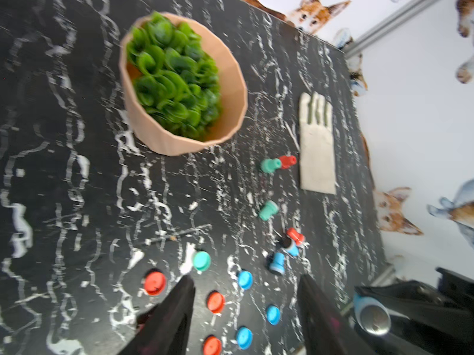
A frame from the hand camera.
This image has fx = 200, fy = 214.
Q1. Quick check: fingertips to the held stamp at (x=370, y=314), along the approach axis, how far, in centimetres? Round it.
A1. Looking down the gripper's axis, the fingertips are behind the held stamp at (x=370, y=314) by 4 cm.

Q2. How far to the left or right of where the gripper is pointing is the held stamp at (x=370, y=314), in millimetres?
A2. The lateral offset of the held stamp at (x=370, y=314) from the gripper fingertips is 107 mm to the right.

